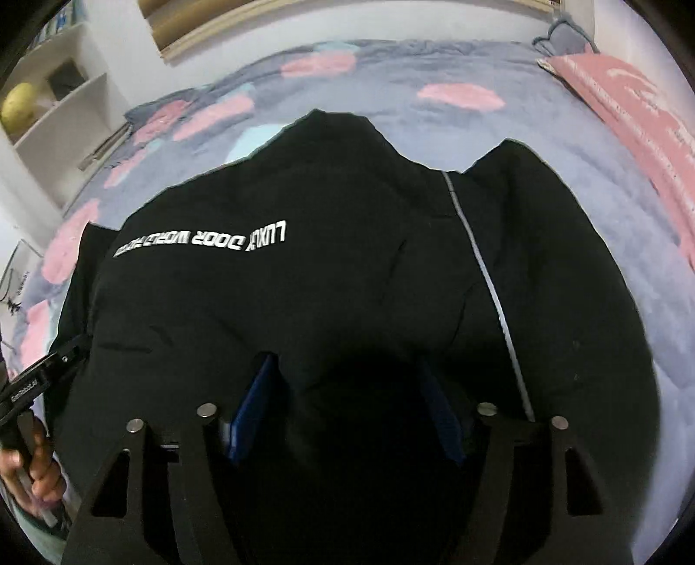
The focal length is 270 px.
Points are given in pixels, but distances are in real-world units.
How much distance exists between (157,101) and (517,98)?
117.4 centimetres

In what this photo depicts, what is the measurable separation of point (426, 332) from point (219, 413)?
9.2cm

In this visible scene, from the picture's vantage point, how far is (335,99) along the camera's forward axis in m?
0.374

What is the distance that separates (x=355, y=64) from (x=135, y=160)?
0.646 m

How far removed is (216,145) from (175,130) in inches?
12.53

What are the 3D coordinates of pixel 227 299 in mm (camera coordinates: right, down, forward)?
(-58, 5, 120)

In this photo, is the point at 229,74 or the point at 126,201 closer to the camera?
the point at 126,201

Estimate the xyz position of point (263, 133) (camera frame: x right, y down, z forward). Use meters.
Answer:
(-0.132, -0.245, 0.354)

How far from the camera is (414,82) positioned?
373mm

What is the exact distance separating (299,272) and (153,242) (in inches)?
3.76

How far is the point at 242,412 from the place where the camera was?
0.234 feet

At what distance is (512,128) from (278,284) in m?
0.359

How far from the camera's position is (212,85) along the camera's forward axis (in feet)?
2.063

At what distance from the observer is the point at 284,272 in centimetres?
12.2

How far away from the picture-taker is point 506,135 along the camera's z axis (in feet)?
0.832

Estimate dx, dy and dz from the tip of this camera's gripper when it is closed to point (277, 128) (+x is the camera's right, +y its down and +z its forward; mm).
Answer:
(-111, -287, 223)

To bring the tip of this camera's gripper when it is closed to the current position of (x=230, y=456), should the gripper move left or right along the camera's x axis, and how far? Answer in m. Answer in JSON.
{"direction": "left", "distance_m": 0.034}

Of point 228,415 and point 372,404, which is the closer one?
point 228,415

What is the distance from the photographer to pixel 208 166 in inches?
13.47

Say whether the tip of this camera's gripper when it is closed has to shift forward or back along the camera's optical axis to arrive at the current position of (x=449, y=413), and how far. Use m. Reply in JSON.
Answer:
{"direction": "back", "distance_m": 0.056}

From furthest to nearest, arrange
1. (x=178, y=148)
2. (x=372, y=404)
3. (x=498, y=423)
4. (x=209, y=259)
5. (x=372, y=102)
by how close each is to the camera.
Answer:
(x=178, y=148)
(x=372, y=102)
(x=209, y=259)
(x=372, y=404)
(x=498, y=423)

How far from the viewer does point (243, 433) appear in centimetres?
6.9

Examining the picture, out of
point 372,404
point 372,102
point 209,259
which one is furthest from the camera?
point 372,102

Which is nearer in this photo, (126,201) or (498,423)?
(498,423)

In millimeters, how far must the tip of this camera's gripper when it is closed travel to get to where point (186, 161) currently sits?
462

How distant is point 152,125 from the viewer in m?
0.645

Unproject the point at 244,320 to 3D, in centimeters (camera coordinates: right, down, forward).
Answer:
(-4.8, 1.5, 11.7)
